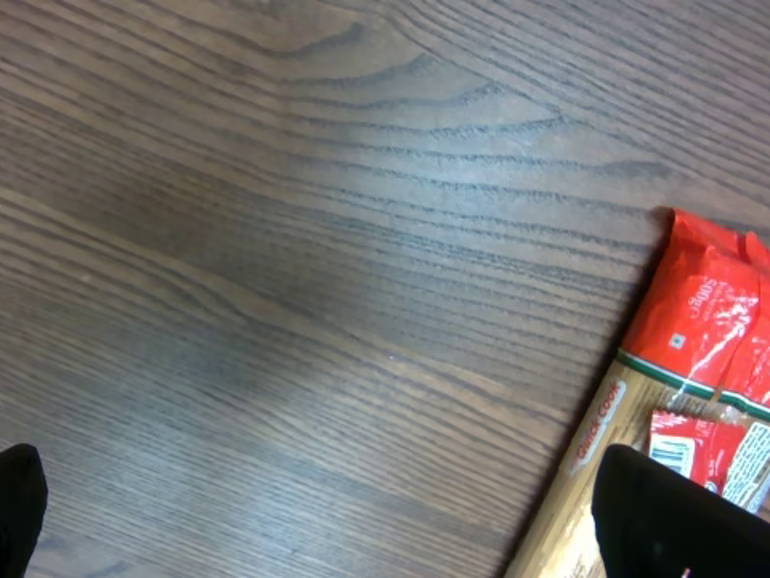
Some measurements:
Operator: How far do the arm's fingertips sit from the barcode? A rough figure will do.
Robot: 0.19 m
